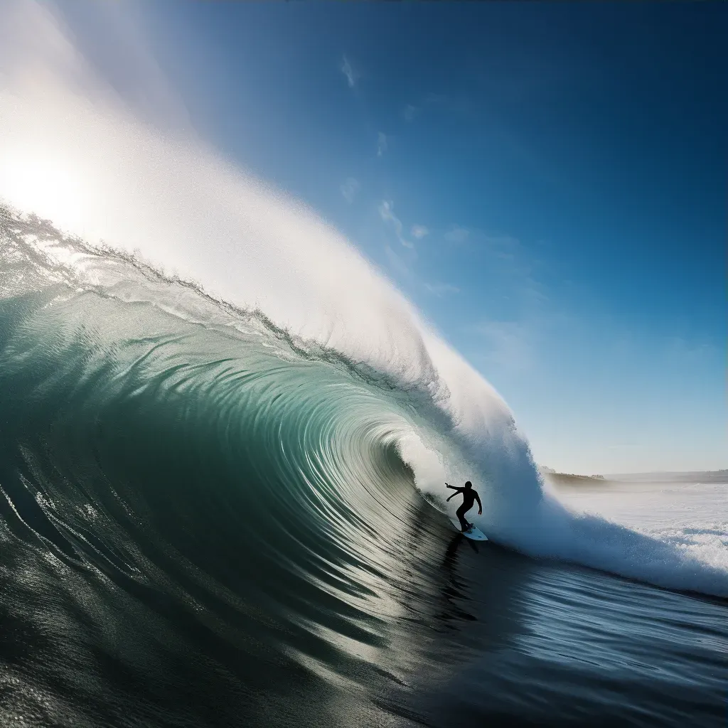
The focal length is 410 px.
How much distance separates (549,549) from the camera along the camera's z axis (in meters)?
7.90

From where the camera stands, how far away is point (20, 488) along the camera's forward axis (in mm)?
3375

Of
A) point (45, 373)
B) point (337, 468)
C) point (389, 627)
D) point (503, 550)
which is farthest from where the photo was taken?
point (337, 468)

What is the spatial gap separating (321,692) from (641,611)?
4.68 meters

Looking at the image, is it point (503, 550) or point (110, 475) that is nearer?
point (110, 475)

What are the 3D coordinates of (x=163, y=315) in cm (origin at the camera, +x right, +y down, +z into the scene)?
(-312, -76, 636)

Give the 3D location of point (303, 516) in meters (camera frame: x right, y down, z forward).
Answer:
(-0.82, 2.07, 5.55)

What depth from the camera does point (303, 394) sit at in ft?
29.4

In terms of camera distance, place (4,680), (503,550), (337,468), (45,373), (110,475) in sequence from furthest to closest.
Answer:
(337,468), (503,550), (45,373), (110,475), (4,680)

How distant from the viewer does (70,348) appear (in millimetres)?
5484

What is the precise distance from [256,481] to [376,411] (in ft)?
17.4

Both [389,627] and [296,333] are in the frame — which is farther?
[296,333]

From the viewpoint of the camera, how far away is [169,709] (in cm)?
175

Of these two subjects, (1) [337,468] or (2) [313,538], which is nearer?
(2) [313,538]

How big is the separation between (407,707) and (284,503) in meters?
3.82

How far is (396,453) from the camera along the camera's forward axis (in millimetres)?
13141

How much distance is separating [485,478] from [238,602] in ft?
24.9

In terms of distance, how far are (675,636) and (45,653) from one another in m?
5.12

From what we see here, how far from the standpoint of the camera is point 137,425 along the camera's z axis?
536 cm

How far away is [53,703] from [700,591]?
324 inches

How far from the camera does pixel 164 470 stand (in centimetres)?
478

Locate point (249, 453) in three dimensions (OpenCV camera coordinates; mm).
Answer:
(-1877, 1480, 6730)

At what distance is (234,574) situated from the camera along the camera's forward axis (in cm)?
332
